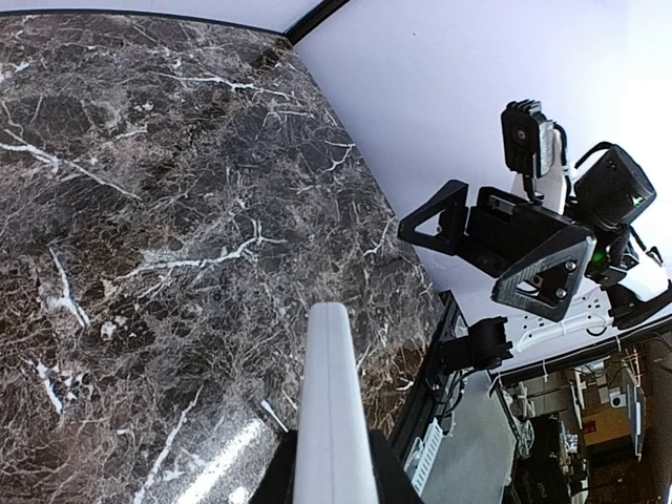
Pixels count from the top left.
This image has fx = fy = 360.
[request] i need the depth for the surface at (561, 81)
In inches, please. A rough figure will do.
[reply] 22 in
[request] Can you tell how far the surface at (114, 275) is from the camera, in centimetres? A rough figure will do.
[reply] 27 cm
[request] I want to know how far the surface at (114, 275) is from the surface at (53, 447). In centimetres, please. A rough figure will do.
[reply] 15 cm
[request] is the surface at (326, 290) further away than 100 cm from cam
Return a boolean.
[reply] false
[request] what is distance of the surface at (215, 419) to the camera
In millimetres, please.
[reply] 295 mm
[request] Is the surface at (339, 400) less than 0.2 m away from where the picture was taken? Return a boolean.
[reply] true
